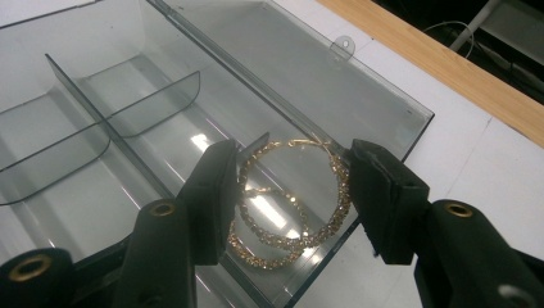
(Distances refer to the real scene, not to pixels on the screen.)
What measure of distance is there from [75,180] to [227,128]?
0.282 feet

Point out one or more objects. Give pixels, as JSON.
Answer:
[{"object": "clear plastic organizer box", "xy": [128, 128]}, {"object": "thin divider", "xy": [257, 145]}]

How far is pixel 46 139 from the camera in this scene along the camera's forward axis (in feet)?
0.504

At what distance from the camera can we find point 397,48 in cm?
29.2

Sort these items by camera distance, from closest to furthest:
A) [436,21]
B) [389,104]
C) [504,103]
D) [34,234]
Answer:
[34,234]
[389,104]
[504,103]
[436,21]

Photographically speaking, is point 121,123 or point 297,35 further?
point 297,35

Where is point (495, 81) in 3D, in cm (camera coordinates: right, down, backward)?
(23.5, -7.6, -29.0)

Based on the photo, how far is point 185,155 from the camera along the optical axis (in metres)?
0.161

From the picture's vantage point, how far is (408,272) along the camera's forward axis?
14.8 cm

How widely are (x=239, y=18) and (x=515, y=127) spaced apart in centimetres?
27.1

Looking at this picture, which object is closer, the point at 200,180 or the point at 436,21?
the point at 200,180

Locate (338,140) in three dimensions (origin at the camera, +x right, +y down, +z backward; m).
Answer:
(0.045, -0.009, -0.188)

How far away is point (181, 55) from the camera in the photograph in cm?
19.9

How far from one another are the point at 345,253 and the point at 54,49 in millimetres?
196

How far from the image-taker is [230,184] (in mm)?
87

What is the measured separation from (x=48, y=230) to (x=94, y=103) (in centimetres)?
7.9

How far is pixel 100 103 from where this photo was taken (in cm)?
17.2

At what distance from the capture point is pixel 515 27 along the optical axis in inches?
44.99
